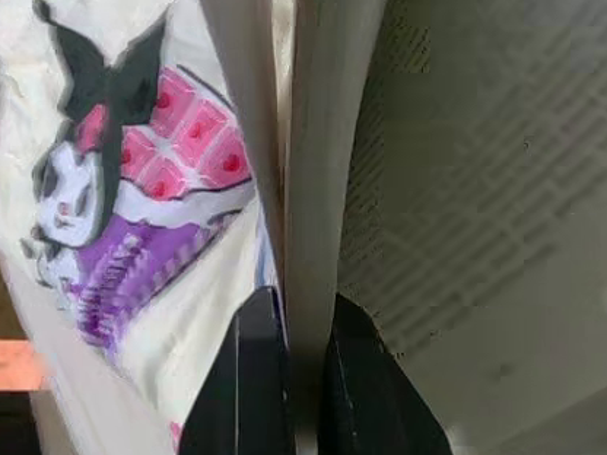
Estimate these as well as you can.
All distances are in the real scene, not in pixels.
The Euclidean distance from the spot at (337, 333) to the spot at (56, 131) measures 35.5 centimeters.
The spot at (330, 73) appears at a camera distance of 7.6 centimeters.
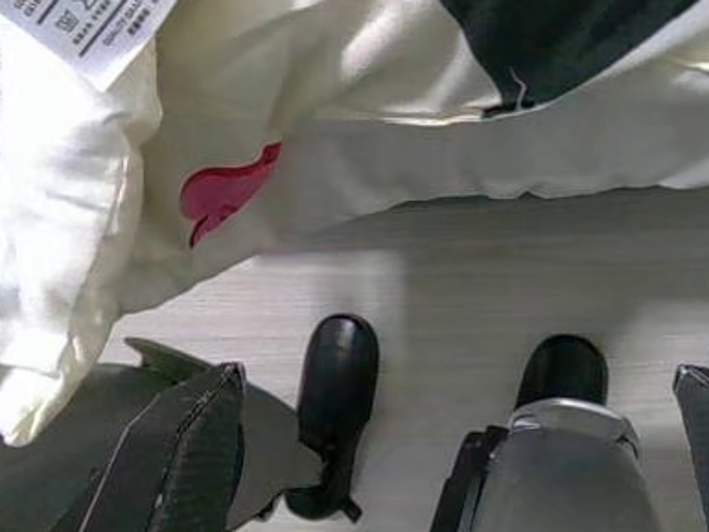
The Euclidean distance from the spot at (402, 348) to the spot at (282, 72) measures 46.1 centimeters.
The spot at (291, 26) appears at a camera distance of 20.6 centimeters.
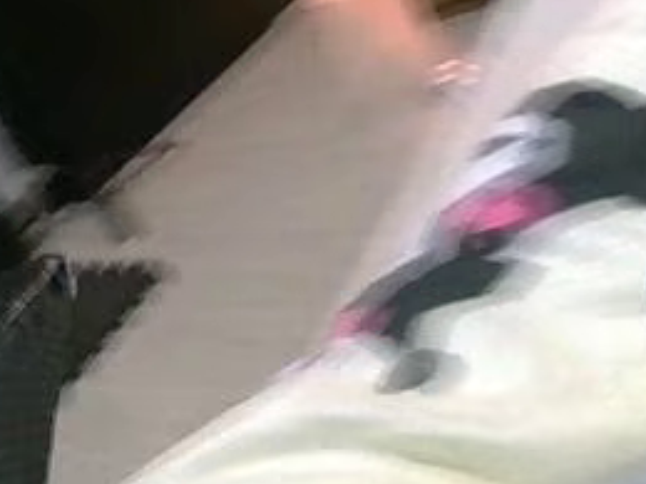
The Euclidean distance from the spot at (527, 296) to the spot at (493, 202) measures 5.8 centimeters.
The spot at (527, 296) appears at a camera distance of 26.1 centimeters.
